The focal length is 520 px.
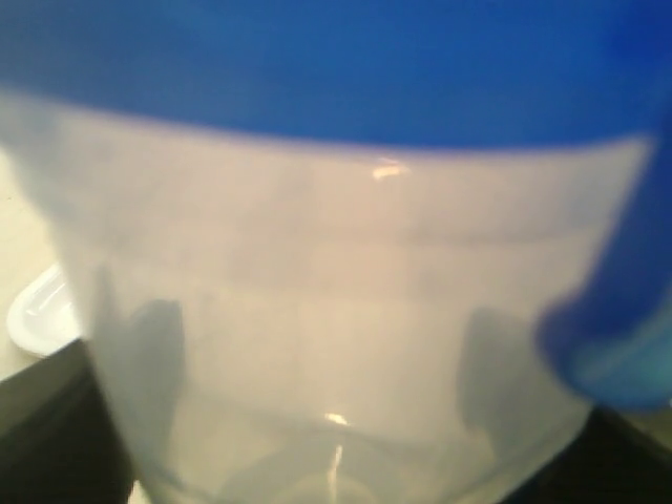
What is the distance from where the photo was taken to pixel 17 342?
8.92 inches

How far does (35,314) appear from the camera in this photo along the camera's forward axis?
0.240 m

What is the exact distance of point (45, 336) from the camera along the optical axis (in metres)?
0.228

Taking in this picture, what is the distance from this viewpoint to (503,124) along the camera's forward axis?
303 millimetres
